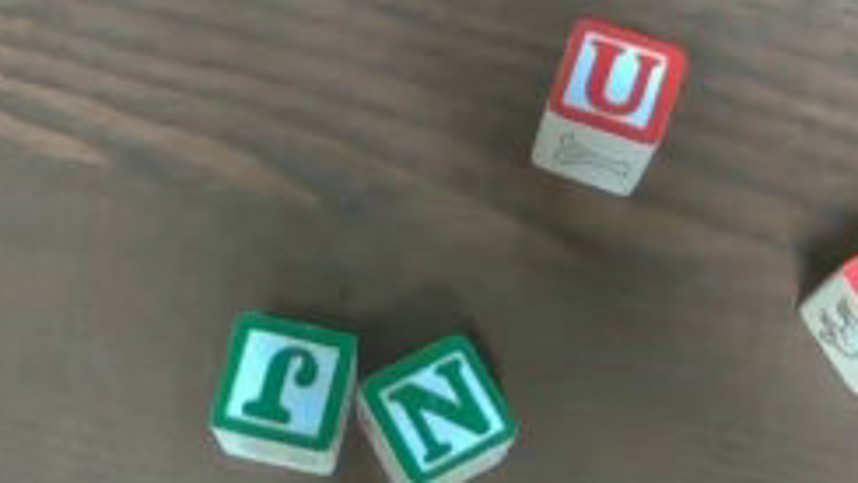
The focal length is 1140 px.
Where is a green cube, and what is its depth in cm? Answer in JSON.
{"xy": [288, 372], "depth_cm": 27.3}
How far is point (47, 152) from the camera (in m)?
0.322
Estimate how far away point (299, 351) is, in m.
0.275
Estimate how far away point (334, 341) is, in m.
0.275
